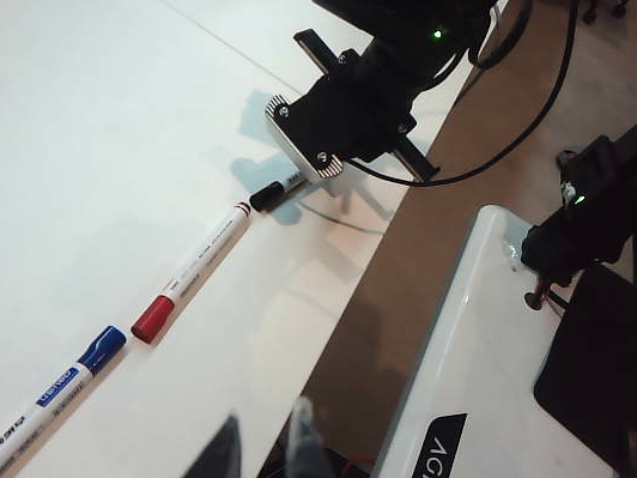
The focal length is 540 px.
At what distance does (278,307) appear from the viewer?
0.441 meters

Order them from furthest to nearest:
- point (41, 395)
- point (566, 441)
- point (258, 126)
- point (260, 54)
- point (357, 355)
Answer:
point (357, 355)
point (260, 54)
point (258, 126)
point (566, 441)
point (41, 395)

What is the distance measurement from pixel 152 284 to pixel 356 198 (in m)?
0.219

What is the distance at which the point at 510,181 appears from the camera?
6.125ft

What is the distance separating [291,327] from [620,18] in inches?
132.34

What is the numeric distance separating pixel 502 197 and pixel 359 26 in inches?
60.69

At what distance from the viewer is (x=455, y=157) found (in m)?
1.839

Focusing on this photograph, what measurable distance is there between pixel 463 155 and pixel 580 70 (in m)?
1.079

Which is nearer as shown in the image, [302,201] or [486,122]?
[302,201]

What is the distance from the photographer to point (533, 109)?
218.4 centimetres

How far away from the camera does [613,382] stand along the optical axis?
526 mm

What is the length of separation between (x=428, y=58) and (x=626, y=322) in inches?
14.91

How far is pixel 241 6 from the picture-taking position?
0.636 meters

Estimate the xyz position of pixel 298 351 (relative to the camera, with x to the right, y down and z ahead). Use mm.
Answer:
(-15, 88, 427)

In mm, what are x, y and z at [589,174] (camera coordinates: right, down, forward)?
(242, -58, 484)

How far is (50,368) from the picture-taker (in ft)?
1.168

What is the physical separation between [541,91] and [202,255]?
2.213 m

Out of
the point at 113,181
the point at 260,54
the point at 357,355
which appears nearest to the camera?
the point at 113,181

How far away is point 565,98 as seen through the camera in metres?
2.293

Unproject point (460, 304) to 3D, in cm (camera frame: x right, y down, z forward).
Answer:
(13.4, 6.2, 51.6)

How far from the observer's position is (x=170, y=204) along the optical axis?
0.455 metres

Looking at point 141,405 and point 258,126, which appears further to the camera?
point 258,126

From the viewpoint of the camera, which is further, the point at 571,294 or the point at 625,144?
the point at 571,294
